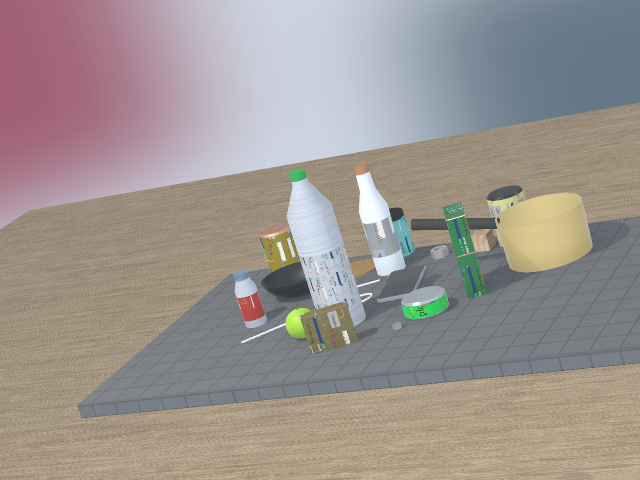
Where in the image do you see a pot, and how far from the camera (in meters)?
[538, 238], 3.154 meters

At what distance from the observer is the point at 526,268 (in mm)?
3191

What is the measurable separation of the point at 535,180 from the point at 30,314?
2294mm

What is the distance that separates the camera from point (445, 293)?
3131 millimetres

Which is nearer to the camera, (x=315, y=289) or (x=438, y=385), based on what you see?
(x=315, y=289)

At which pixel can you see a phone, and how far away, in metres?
(401, 283), 3.326 metres

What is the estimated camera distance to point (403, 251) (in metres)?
3.491

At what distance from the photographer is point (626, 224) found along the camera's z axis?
3.288 m

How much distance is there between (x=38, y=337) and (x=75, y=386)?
2.687ft

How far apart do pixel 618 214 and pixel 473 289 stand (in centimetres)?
334.2

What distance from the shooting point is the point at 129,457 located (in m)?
5.484

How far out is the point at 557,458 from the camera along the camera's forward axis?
14.916ft

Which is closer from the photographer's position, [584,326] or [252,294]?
[584,326]

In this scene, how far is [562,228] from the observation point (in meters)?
3.153

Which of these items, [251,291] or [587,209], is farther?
[587,209]

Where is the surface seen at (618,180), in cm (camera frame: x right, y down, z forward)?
(119.8, -23.9, 678.0)

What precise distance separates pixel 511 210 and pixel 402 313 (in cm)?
31.4

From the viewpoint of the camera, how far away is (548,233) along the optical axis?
3.150m

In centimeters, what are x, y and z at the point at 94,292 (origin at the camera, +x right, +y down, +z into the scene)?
(-100.3, 23.3, 751.1)
